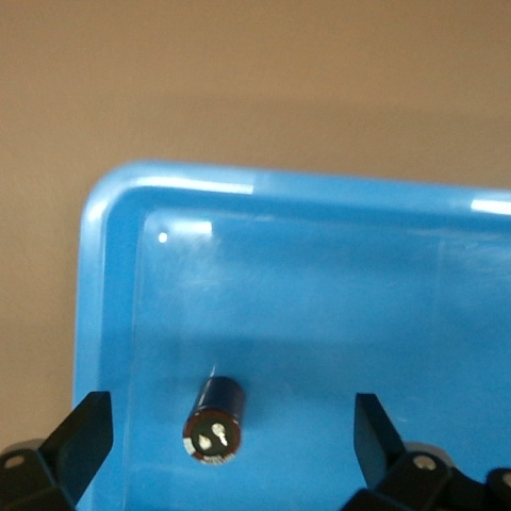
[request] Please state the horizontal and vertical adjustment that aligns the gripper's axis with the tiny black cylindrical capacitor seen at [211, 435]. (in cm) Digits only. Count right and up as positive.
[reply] [-1.3, -2.7]
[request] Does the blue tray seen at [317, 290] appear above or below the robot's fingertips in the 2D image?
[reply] above
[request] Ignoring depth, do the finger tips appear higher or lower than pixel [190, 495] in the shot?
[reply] higher
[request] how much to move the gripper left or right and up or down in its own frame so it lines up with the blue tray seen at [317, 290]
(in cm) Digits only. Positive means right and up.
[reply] [+4.5, +3.7]
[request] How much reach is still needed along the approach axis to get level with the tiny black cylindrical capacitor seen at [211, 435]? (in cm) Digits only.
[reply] 3.4
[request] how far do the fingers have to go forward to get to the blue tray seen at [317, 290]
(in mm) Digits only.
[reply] 84
